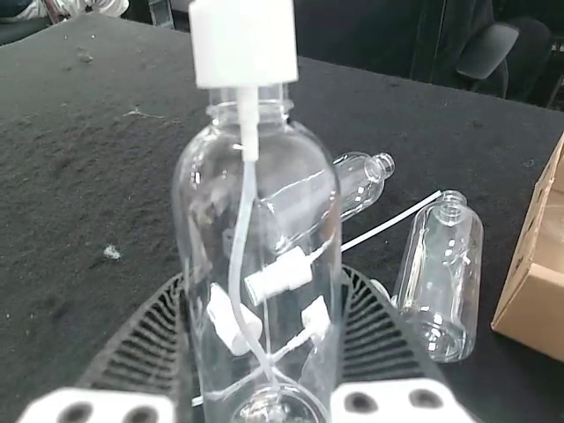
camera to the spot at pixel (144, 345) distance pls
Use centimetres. 11.9 centimetres
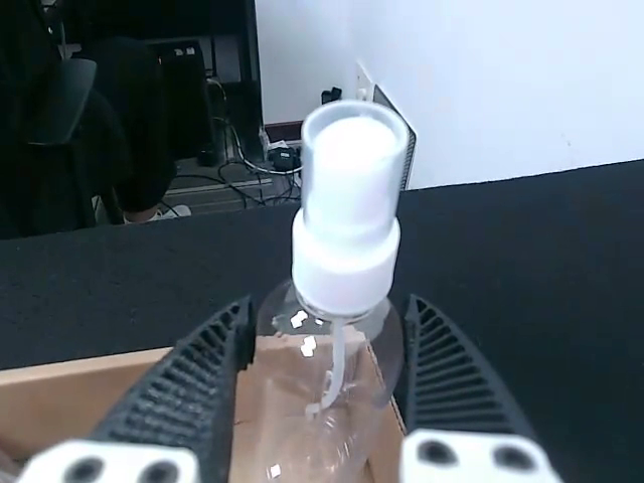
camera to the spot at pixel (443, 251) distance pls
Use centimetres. 25.2 centimetres
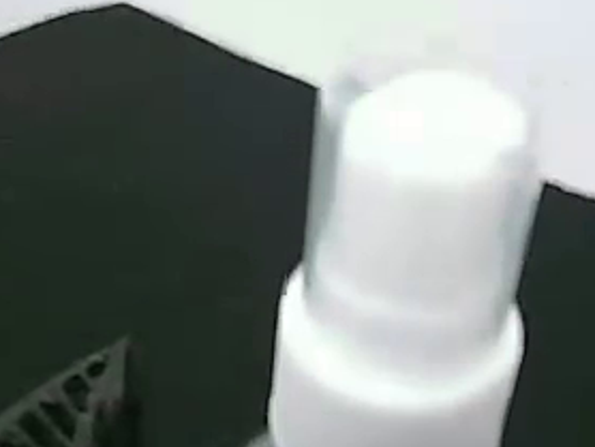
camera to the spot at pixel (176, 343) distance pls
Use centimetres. 27.3 centimetres
